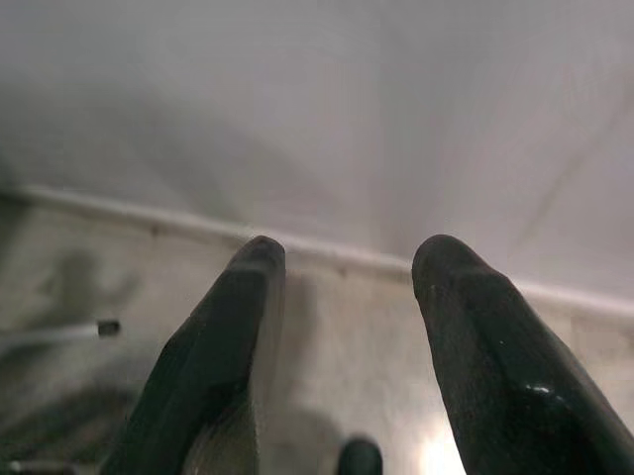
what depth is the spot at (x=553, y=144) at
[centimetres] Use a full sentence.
The spot at (x=553, y=144) appears at a camera distance of 30.4 cm.

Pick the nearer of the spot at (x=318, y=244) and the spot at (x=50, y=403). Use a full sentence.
In this photo, of the spot at (x=318, y=244) and the spot at (x=50, y=403), the one closer to the camera is the spot at (x=318, y=244).

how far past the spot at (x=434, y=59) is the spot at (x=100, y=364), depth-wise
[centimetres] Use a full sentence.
In this image, the spot at (x=100, y=364) is behind the spot at (x=434, y=59) by roughly 54.2 cm.

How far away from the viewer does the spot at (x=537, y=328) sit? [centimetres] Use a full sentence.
The spot at (x=537, y=328) is at a depth of 6.4 cm.

